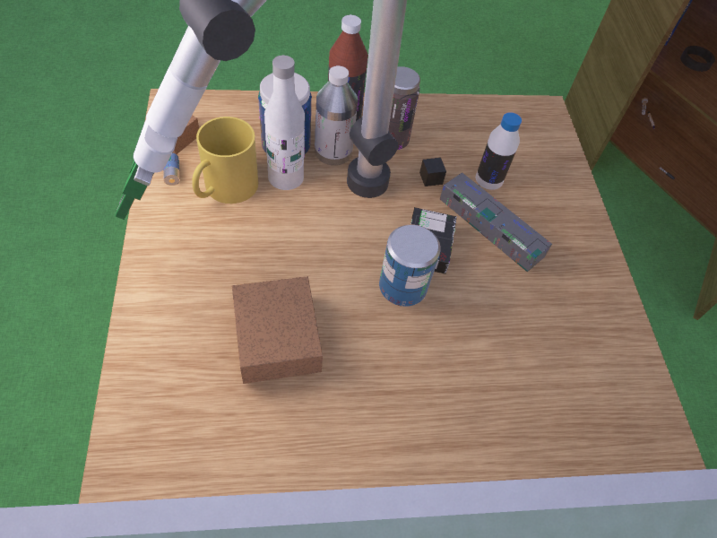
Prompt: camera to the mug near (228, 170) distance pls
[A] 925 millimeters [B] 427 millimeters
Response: A

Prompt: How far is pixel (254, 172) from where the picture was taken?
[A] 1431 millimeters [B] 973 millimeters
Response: B

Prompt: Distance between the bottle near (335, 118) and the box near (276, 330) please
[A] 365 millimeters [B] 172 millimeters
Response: A

